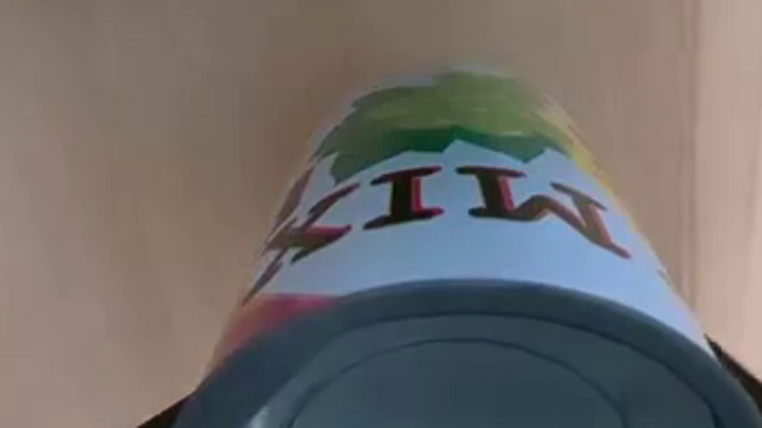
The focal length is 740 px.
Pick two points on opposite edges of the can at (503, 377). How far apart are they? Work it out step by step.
Physical size ≈ 4.8 cm
Edge pixels: (209, 377), (729, 377)
Size in pixels = 729 - 209 = 520 px
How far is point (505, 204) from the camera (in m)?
0.079
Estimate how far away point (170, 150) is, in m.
0.163
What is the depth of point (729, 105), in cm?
21.9
